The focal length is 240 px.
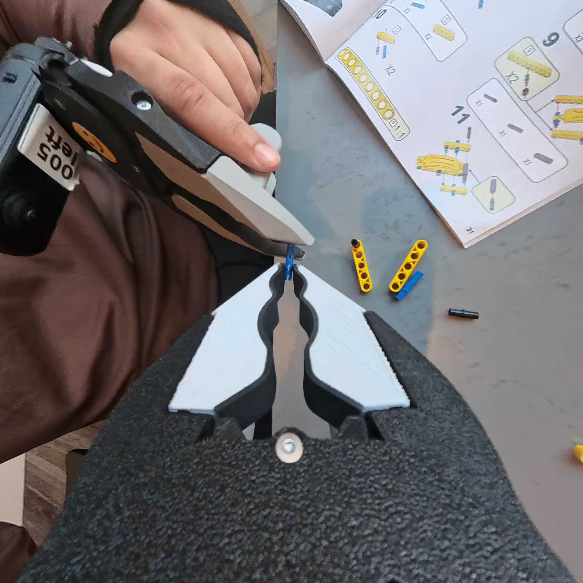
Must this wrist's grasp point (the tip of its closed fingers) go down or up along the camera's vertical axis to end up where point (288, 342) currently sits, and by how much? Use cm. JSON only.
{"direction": "down", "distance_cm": 5.8}

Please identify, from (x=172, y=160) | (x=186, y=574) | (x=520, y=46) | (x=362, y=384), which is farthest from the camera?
(x=520, y=46)

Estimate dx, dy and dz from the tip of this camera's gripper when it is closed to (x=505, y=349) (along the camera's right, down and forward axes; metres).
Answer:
(0.136, 0.051, 0.002)

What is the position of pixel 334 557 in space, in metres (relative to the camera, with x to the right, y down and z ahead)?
(0.007, 0.042, 0.038)

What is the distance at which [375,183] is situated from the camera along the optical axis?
0.185m

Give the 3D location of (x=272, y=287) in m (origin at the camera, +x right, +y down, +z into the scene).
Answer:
(-0.009, -0.002, 0.114)

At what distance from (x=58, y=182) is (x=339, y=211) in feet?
0.610

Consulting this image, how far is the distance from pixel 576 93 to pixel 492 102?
0.040m

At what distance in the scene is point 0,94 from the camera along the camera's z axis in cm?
12.4

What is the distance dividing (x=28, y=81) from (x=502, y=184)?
0.902 feet

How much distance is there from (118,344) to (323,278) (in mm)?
225

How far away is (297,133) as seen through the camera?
20.9 centimetres

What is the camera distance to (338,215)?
0.196 metres

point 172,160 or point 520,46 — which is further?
point 520,46

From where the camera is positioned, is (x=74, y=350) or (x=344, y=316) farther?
(x=74, y=350)

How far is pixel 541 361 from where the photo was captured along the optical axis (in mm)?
148

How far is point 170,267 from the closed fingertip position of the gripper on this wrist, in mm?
203

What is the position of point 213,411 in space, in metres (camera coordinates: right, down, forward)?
(-0.020, 0.031, 0.063)

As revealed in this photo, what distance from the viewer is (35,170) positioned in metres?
0.134

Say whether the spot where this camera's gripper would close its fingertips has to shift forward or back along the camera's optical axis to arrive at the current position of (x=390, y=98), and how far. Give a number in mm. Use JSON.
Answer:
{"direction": "forward", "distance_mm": 19}

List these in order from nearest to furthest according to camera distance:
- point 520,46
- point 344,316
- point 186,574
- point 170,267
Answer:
point 186,574, point 344,316, point 520,46, point 170,267

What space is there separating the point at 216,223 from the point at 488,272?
181mm

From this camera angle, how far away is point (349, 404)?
64mm

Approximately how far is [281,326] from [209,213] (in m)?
0.109

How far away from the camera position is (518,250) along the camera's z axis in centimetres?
15.2

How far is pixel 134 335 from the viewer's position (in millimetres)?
263

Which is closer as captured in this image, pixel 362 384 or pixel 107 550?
pixel 107 550
